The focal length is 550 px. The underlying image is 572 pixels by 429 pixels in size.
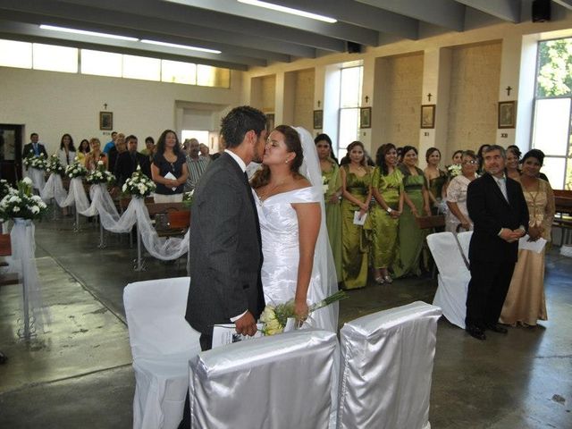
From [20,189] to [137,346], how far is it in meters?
2.41

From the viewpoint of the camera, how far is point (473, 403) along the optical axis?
139 inches

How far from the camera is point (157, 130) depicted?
19.4m

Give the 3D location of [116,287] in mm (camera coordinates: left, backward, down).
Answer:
(1899, -6133, 817)

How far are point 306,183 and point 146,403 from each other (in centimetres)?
134

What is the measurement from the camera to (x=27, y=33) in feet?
48.3

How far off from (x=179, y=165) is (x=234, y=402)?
247 inches

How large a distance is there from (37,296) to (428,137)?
1098 centimetres

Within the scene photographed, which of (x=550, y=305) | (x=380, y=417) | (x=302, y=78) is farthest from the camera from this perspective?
(x=302, y=78)

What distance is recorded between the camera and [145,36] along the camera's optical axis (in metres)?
15.2

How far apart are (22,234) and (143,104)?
15238 mm

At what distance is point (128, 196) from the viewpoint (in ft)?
26.4

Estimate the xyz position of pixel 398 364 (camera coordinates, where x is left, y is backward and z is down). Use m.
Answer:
(-0.42, -2.06, 0.56)

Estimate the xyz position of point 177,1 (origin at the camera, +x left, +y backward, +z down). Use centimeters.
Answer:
(218, -1098, -428)

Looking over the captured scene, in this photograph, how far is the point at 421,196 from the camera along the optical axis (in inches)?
289

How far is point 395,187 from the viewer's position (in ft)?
22.4

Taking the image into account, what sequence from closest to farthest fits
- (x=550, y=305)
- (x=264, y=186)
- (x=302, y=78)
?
1. (x=264, y=186)
2. (x=550, y=305)
3. (x=302, y=78)

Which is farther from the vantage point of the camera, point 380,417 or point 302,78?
point 302,78

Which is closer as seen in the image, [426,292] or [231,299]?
[231,299]

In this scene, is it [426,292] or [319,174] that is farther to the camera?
[426,292]

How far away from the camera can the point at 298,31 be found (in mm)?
14609

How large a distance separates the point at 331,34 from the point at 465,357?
10.9 m

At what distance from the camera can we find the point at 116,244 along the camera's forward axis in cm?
859
